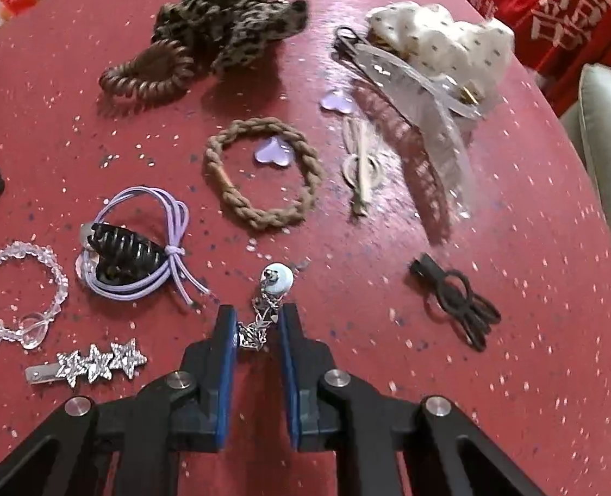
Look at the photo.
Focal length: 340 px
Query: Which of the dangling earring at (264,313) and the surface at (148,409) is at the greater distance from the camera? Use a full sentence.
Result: Seen from the camera, of the dangling earring at (264,313) and the surface at (148,409) the further one is the dangling earring at (264,313).
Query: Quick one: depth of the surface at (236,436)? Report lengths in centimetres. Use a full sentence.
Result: The surface at (236,436) lies at roughly 11.9 centimetres from the camera.
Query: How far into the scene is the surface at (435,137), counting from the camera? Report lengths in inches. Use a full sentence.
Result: In this image, the depth of the surface at (435,137) is roughly 5.8 inches.
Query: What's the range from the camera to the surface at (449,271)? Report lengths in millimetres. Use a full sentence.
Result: The distance from the camera to the surface at (449,271) is 138 millimetres.
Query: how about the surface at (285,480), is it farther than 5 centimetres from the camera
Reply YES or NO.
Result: YES.
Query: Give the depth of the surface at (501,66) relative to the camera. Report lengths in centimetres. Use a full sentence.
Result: Along the camera's viewing axis, the surface at (501,66) is 15.0 centimetres out.
